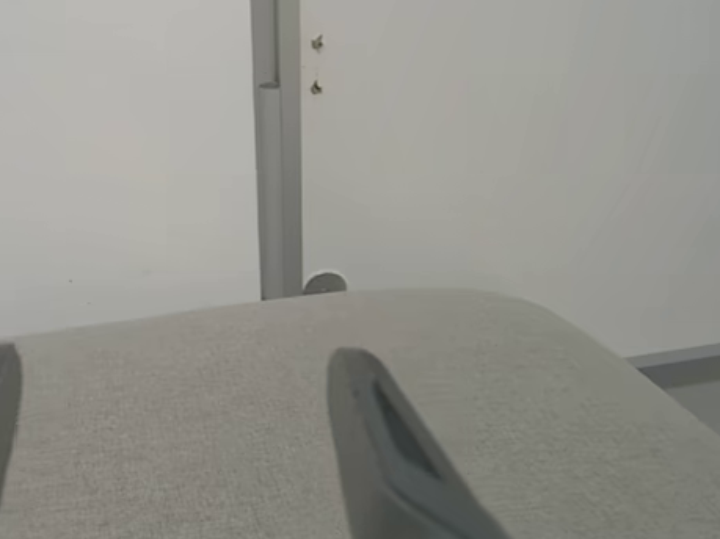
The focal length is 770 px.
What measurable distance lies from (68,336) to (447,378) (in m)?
0.213

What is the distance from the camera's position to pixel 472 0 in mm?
718

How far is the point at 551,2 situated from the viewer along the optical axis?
2.454ft

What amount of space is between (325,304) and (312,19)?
0.976 ft

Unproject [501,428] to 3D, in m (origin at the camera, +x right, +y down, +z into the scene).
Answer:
(0.062, 0.073, 0.384)

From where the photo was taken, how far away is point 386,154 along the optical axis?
751 millimetres

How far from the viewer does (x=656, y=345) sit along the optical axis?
98.1 centimetres

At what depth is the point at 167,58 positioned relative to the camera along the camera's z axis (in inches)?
22.05

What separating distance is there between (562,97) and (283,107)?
280 millimetres

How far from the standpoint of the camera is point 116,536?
0.294 m

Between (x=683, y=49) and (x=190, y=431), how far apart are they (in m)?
0.665

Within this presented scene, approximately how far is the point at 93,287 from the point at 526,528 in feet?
1.338

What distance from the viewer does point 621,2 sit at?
0.774m

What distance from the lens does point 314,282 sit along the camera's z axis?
2.560ft

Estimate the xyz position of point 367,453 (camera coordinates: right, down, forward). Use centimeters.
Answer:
(0.1, 2.1, 9.2)

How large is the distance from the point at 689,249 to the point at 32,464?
787 millimetres

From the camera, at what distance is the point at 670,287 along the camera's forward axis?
0.949 metres

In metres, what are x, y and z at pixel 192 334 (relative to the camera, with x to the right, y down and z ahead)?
(-0.095, 0.038, 0.441)
